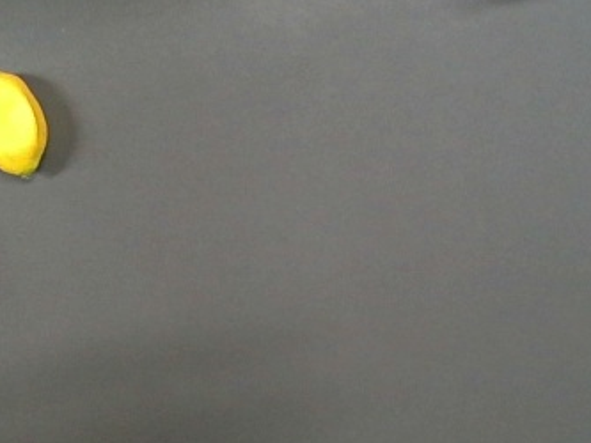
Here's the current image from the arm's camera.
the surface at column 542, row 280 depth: 61.9 centimeters.
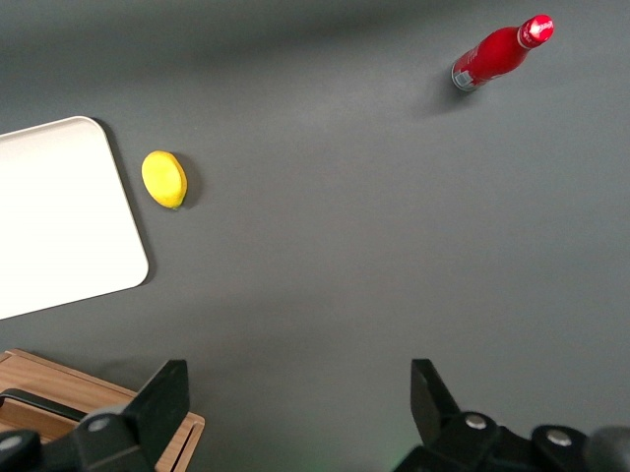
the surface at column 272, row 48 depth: 55.4 centimeters.
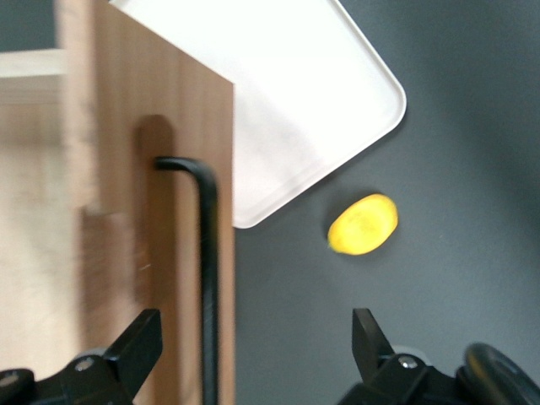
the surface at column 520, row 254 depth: 34.4 centimeters.
